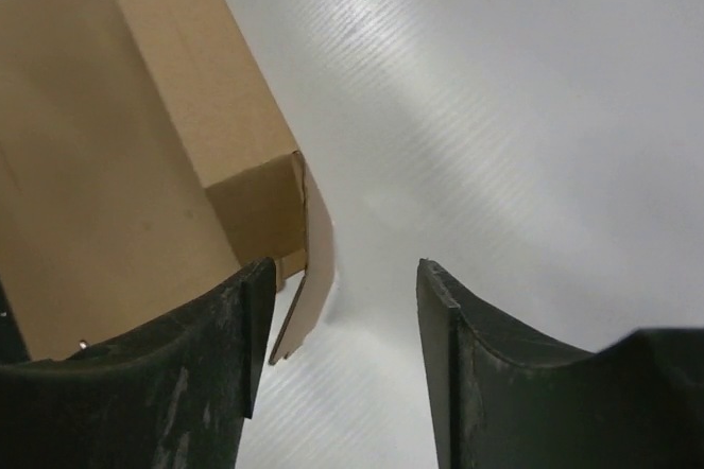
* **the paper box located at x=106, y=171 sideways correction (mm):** left 151
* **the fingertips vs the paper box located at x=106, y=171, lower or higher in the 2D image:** lower
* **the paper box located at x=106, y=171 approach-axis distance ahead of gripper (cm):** 11.6
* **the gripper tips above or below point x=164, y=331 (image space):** above
